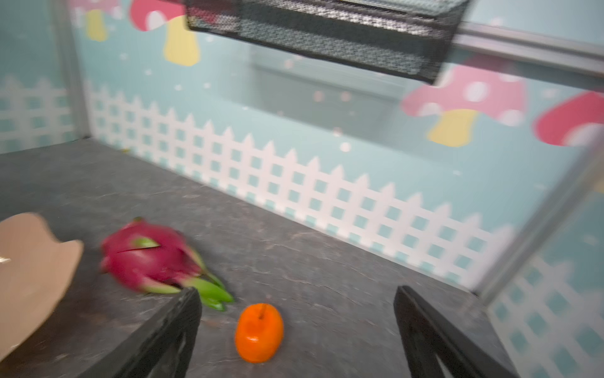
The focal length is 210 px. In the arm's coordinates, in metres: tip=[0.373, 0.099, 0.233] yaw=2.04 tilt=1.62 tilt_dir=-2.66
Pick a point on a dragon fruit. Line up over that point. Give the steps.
Dragon fruit: at (152, 261)
Where the gripper would land: below the image
Error right in the image ≈ -0.150 m
Error up in the image ≈ 0.142 m
Image right, in the arm's axes = (cos(yaw), sin(yaw)) = (cos(2.04), sin(2.04)) = (-0.452, 0.892)
Image up, in the arm's axes = (-sin(yaw), cos(yaw)) = (-0.892, -0.452)
Move = error right × image right + error up × image up = -0.150 × (-0.452, 0.892) + 0.142 × (-0.892, -0.452) = (-0.059, -0.198) m
Target = tip + move = (0.373, 0.099) + (-0.059, -0.198) = (0.314, -0.099) m
Distance to move = √((-0.059)² + (-0.198)²) = 0.207 m
Lined up to begin with (within 0.02 m)? 0.207 ≥ 0.02, so no
